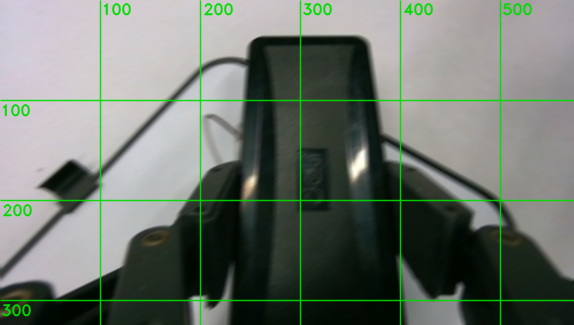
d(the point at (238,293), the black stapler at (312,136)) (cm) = 5
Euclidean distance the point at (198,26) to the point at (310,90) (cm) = 11
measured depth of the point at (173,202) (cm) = 13
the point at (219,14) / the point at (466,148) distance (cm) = 15
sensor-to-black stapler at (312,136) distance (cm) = 9
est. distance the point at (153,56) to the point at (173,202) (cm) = 9
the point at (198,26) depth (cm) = 17
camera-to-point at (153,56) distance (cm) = 16
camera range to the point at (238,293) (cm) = 7
